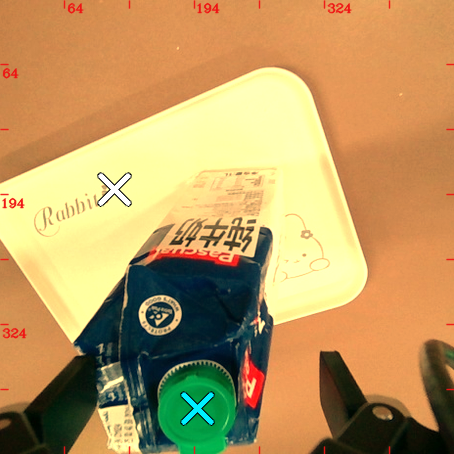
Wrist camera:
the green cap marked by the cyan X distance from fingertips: 0.040 metres
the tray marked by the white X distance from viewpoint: 0.334 metres
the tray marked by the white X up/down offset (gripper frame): 0.067 metres up
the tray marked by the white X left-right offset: 0.092 metres to the left
